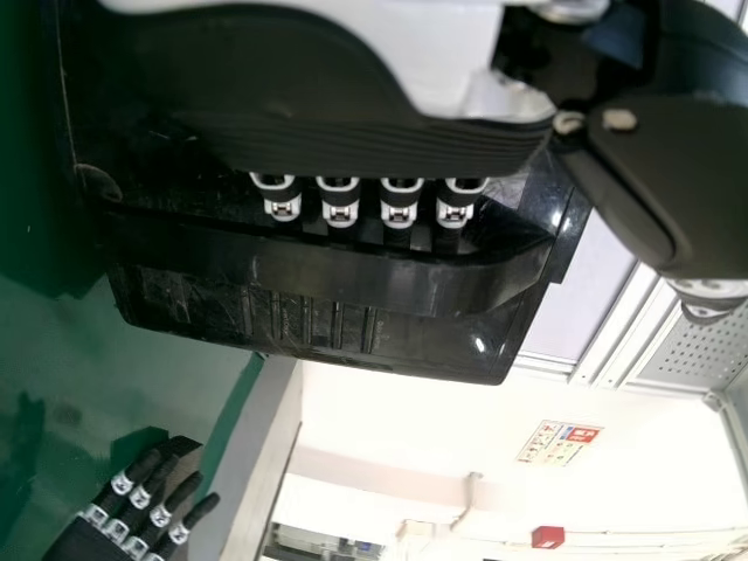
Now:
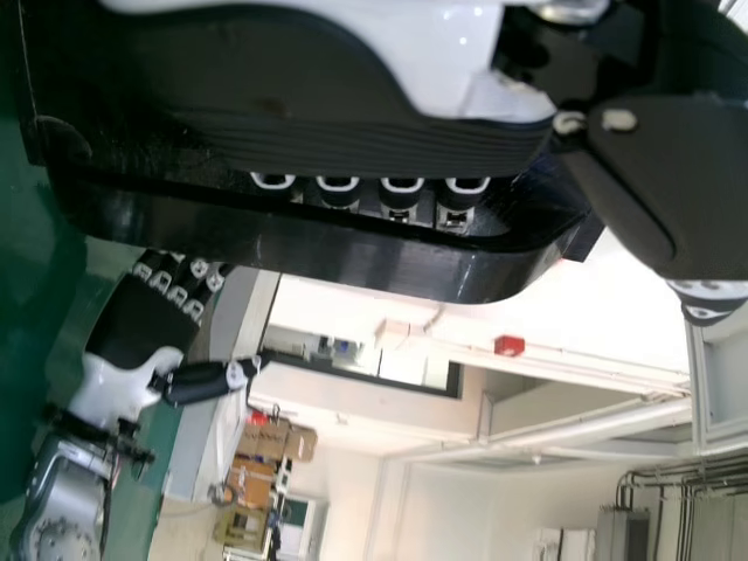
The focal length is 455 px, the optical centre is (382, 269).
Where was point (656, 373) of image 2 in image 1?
[710, 536]
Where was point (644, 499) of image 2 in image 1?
out of view
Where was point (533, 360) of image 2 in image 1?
[576, 547]
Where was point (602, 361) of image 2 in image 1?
[650, 536]
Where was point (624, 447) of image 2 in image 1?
out of view
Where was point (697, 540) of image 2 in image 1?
out of view
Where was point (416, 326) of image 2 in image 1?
[442, 525]
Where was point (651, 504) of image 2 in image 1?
out of view
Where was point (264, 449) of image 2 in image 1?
out of view
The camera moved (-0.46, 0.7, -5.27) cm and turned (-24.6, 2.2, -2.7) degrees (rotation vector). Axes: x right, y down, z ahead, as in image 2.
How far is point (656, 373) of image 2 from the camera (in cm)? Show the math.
Same point in image 1: (710, 536)
Lens distortion: too large to triangulate
Depth ~ 137.8 cm
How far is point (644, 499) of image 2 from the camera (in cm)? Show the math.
Same point in image 1: out of view, so can't triangulate
Depth ~ 248.6 cm
